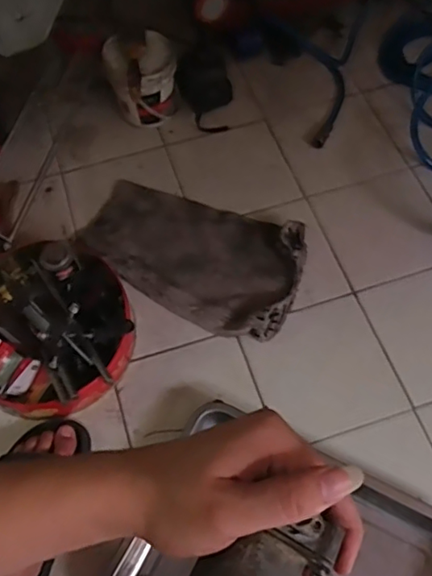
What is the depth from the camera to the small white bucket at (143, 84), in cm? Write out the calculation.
Edges: (146, 30), (146, 126)
True span across the line of sight ~ 17.3 cm
Span in the image = 126 - 30 = 96 px
Focal length ~ 570 px
Distance from the camera = focal length * true span / span in the image = 570 * 17.3 / 96 = 102.7 cm
